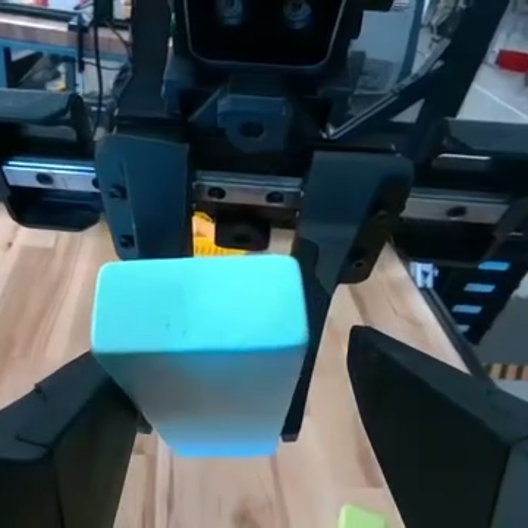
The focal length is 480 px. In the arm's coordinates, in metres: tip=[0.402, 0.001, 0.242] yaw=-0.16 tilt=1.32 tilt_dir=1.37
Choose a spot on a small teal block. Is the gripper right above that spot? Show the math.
Small teal block: pixel (198, 317)
Going straight down, the gripper lands: below the picture
Gap right in the picture: about -0.015 m
Gap up in the picture: about -0.025 m (measured in the arm's xy plane; from this camera angle, the point appears above the landing spot)
Picture right, in the arm's axes = (cos(yaw), sin(yaw)) = (cos(-0.16), sin(-0.16)) = (0.987, -0.159)
Picture up, in the arm's axes = (-sin(yaw), cos(yaw)) = (0.159, 0.987)
Move = gap right * picture right + gap up * picture up = -0.015 * (0.987, -0.159) + (-0.025) * (0.159, 0.987) = (-0.019, -0.022) m
Goal = tip + move = (0.402, 0.001) + (-0.019, -0.022) = (0.383, -0.021) m
Distance to move = sqrt((-0.019)^2 + (-0.022)^2) = 0.029 m
Lined up (within 0.02 m)? 0.029 >= 0.02, so no
